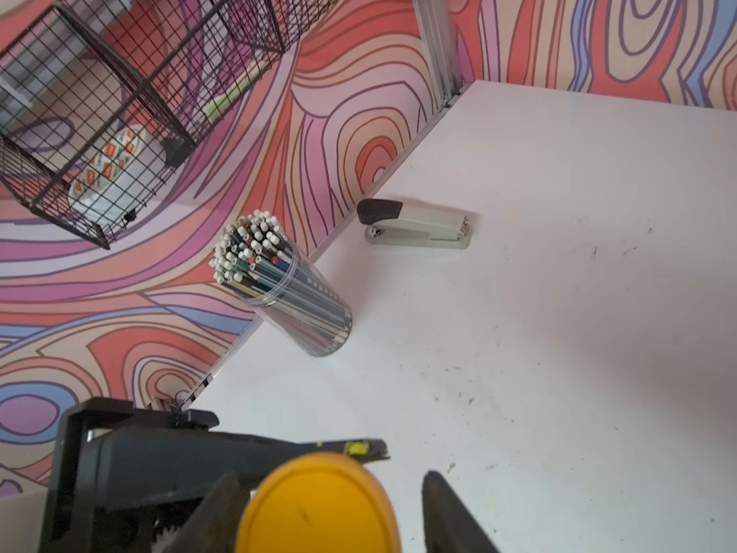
**I'm trying to figure out if the surface at [499, 442] or the surface at [210, 439] is closer to the camera. Which? Return JSON.**
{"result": "surface at [210, 439]"}

**Estimate the camera's range to the surface at [121, 488]. Report lengths in inches. Return JSON.**
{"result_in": 3.6}

**Let me know the depth of the surface at [407, 387]. Report lengths in inches. Return JSON.**
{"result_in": 16.0}

**What distance is the surface at [316, 276] from the camera at, in inches? Return JSON.**
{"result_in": 16.6}

**Next: the surface at [428, 149] or the surface at [708, 107], which is closer to the camera? Return JSON.**
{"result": "surface at [708, 107]"}

**Tell me the distance between the surface at [121, 488] and the surface at [407, 387]. Report lengths in inches. Return JSON.**
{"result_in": 13.5}

